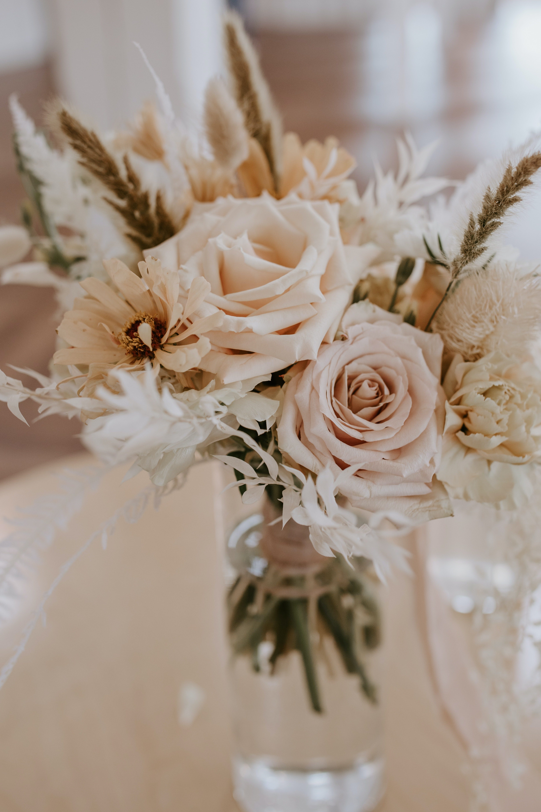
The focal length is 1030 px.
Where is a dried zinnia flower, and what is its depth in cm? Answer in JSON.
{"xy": [136, 322], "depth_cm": 43.1}
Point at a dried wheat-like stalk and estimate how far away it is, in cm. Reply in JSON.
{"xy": [253, 91], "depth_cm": 51.4}
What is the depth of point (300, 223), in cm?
45.5
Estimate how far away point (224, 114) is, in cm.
47.3
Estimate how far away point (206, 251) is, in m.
0.438
